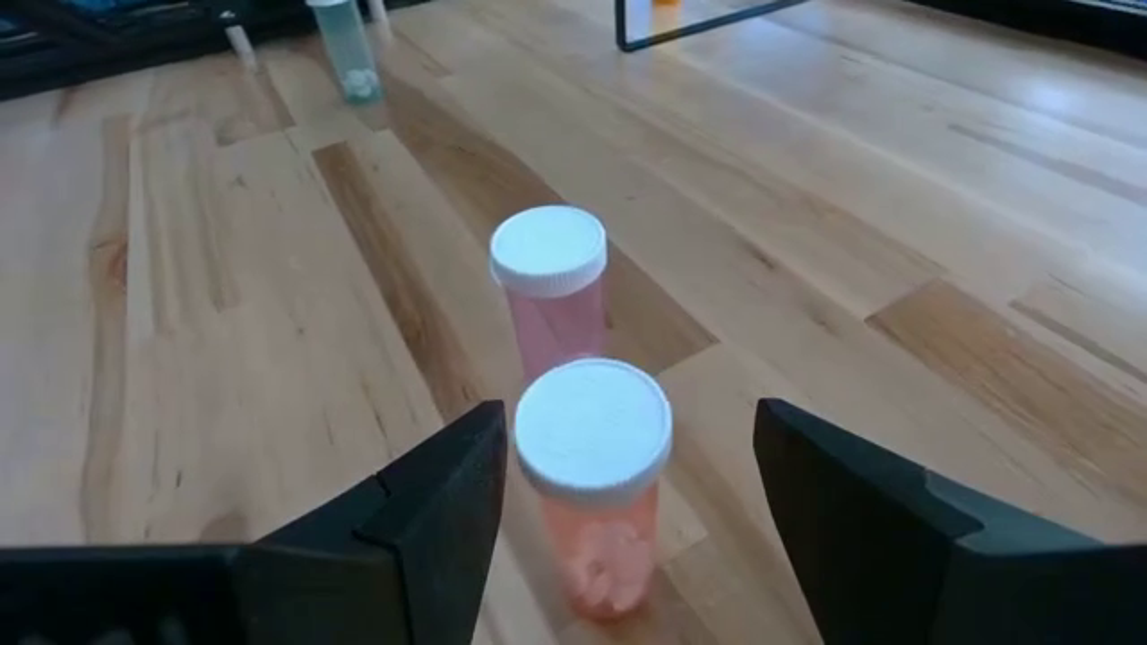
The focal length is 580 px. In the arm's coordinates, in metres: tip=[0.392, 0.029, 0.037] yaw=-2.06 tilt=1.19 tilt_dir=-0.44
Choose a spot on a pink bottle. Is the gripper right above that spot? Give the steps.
Pink bottle: at (551, 289)
Spot straight below the gripper: (641, 420)
Offset right in the image ≈ -0.017 m
Offset up in the image ≈ 0.030 m
Image right, in the arm's axes = (cos(yaw), sin(yaw)) = (cos(-2.06), sin(-2.06)) = (-0.470, -0.883)
Image up, in the arm's axes = (-sin(yaw), cos(yaw)) = (0.883, -0.470)
Move = offset right · image right + offset up · image up = -0.017 · (-0.470, -0.883) + 0.030 · (0.883, -0.470) = (0.034, 0.001) m
Target = tip + move = (0.392, 0.029) + (0.034, 0.001) = (0.426, 0.030) m
Distance to move = √(0.034² + 0.001²) = 0.034 m
Lined up (within 0.02 m)? 0.034 ≥ 0.02, so no
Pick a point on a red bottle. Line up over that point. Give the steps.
Red bottle: at (592, 482)
Spot straight below the gripper: (641, 420)
Offset right in the image ≈ -0.008 m
Offset up in the image ≈ -0.020 m
Image right, in the arm's axes = (cos(yaw), sin(yaw)) = (cos(-2.06), sin(-2.06)) = (-0.470, -0.883)
Image up, in the arm's axes = (-sin(yaw), cos(yaw)) = (0.883, -0.470)
Move = offset right · image right + offset up · image up = -0.008 · (-0.470, -0.883) + (-0.020) · (0.883, -0.470) = (-0.014, 0.016) m
Target = tip + move = (0.392, 0.029) + (-0.014, 0.016) = (0.378, 0.045) m
Distance to move = √((-0.014)² + 0.016²) = 0.021 m
Lined up before the move (within 0.02 m)? 0.021 ≥ 0.02, so no
